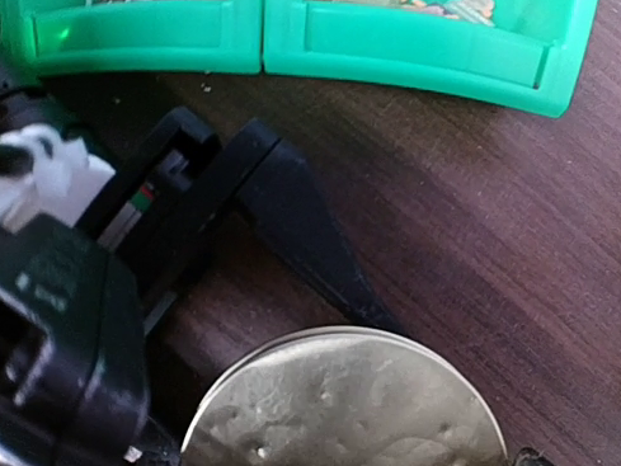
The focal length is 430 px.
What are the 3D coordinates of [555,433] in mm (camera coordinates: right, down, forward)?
(102, 83, 145)

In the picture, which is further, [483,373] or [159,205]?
[483,373]

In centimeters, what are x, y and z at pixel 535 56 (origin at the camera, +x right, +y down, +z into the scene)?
(8.5, -6.9, 14.0)

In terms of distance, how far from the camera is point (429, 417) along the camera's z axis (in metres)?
0.092

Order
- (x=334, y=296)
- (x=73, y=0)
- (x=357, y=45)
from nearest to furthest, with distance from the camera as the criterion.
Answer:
(x=334, y=296)
(x=357, y=45)
(x=73, y=0)

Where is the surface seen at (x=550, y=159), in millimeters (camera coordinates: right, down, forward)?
(110, -35, 176)

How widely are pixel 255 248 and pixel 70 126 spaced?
0.282 feet

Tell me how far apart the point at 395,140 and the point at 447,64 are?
0.145 feet

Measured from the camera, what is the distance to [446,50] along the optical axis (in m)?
0.144

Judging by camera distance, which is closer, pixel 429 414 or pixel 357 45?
pixel 429 414

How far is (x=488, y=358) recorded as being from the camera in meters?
0.156

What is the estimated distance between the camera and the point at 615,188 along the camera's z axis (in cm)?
17.0

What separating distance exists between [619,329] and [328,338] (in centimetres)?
14.5

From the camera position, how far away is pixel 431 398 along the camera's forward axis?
0.093 m

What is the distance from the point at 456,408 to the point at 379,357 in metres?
0.023

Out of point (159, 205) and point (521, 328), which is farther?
point (521, 328)

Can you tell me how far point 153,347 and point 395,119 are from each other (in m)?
0.141

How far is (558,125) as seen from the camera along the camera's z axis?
18.0 centimetres

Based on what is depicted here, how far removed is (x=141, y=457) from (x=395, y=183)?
13.8 cm

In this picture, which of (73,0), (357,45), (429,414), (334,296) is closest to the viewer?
(429,414)

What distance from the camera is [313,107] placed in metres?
0.187

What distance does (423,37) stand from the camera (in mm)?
143

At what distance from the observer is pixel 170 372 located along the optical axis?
0.161 meters
